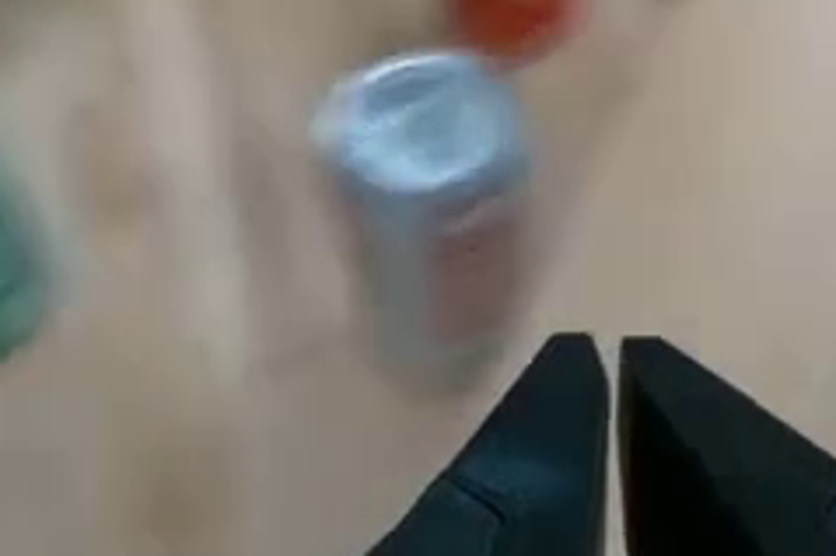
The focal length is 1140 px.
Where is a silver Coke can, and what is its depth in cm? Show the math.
Position in the image: (418, 124)
Edge pixels: (354, 244), (521, 193)
Span in pixels = √((521 - 354)² + (244 - 193)²) = 175 px
Physical span ≈ 5.3 cm
Depth = focal length × physical span / span in pixels = 1140 × 5.3 / 175 = 34.5 cm
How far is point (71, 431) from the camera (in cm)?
41.6
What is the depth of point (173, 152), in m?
0.494
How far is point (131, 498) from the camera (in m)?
0.400
